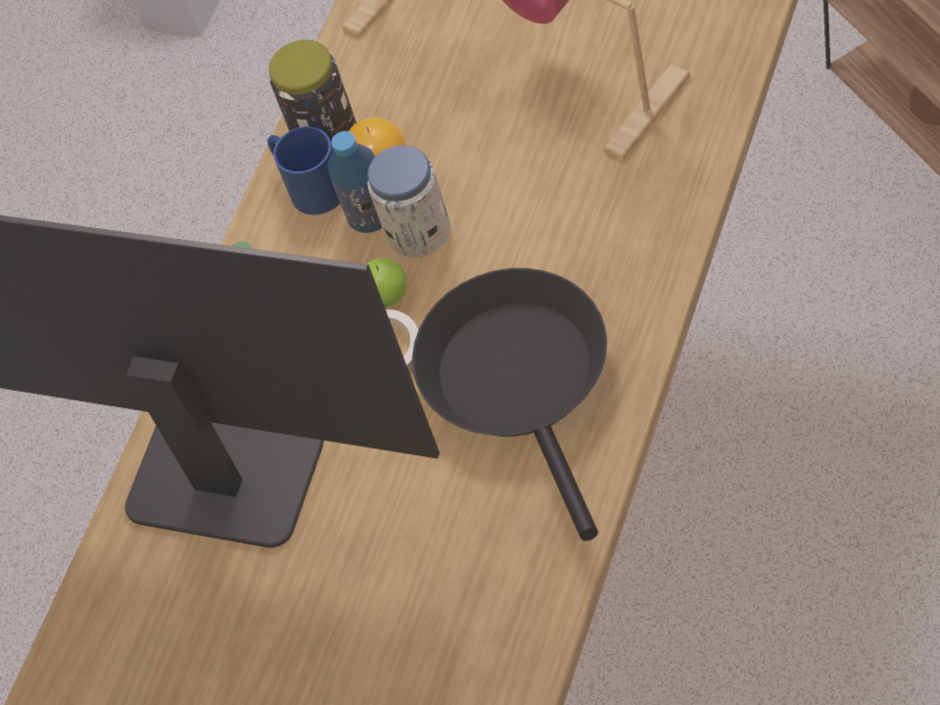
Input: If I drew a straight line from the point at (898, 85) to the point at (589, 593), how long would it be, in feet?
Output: 5.0ft.
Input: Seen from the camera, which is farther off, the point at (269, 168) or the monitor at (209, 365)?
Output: The point at (269, 168).
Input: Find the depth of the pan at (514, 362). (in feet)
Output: 8.3ft.
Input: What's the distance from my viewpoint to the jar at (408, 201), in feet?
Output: 8.4ft.
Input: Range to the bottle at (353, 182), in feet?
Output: 8.5ft.
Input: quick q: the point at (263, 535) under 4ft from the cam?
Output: Nope.
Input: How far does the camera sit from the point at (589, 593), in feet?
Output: 7.7ft.
